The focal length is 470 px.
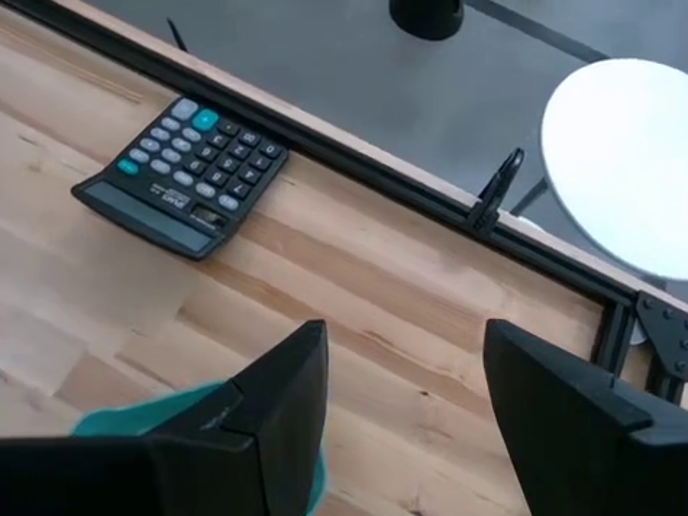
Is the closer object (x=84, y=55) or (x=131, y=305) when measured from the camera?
(x=131, y=305)

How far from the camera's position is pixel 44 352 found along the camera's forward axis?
37.2 cm

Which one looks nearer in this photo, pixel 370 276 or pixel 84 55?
pixel 370 276

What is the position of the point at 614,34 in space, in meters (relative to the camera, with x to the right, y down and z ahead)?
(0.989, -0.818, 1.664)

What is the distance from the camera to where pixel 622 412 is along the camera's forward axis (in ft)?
0.20

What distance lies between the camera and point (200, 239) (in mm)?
375

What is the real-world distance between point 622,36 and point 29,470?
2098 millimetres

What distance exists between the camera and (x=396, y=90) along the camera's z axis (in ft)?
4.87

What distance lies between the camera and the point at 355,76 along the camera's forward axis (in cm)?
149.2

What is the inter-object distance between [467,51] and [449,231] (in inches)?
53.44

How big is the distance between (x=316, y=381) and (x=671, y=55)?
2.12 m

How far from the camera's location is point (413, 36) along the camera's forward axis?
61.69 inches

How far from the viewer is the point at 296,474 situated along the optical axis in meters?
0.08

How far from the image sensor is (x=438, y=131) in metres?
1.45

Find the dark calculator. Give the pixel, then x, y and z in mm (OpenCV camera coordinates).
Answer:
(183, 176), at (-133, -68, 400)

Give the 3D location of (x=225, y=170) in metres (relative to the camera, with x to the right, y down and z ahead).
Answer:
(-0.101, -0.075, 0.410)

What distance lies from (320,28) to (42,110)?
128.2cm

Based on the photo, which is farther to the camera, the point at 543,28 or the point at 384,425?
the point at 543,28
